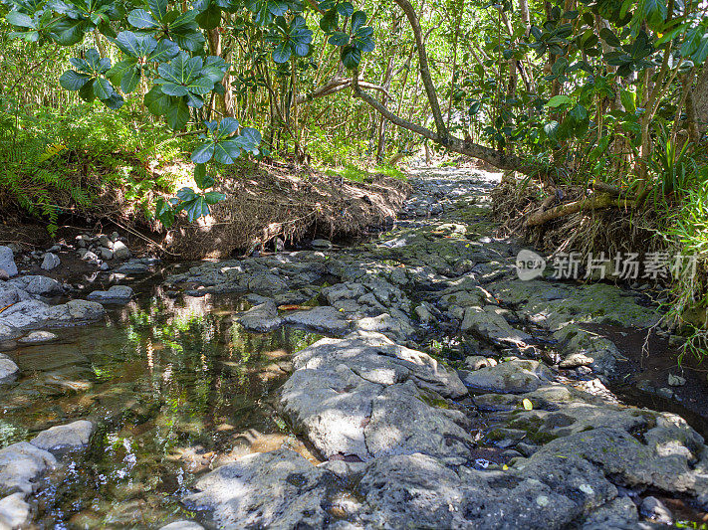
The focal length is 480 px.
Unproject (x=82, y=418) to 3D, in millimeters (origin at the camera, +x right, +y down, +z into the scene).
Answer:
(-1512, 853, 2608)

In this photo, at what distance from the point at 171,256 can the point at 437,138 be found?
3.80m

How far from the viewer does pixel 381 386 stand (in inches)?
113

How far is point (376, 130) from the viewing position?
69.8 ft

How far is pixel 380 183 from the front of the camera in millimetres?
11723

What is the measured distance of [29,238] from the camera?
548 cm

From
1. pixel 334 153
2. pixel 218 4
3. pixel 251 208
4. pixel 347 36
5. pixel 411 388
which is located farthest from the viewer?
pixel 334 153

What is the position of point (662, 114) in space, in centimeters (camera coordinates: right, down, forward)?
(292, -143, 463)

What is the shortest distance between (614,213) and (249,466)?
4.20m

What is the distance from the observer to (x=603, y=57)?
3.62 metres

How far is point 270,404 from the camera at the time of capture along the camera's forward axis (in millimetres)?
2866

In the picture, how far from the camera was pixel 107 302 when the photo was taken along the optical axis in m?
4.65

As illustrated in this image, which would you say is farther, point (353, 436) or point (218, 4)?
point (353, 436)

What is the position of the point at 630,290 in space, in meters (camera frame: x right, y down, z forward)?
(2.45, 0.23, 4.32)

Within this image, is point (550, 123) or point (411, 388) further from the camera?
point (550, 123)

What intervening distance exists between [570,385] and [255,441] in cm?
203

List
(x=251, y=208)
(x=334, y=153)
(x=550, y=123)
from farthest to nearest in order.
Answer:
(x=334, y=153) > (x=251, y=208) > (x=550, y=123)

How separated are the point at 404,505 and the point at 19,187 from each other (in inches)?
217

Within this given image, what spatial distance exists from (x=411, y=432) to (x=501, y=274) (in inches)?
135

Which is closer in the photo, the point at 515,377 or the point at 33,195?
the point at 515,377

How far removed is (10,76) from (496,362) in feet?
24.8

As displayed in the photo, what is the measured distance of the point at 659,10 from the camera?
2.41 m

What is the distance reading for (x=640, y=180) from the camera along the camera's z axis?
165 inches
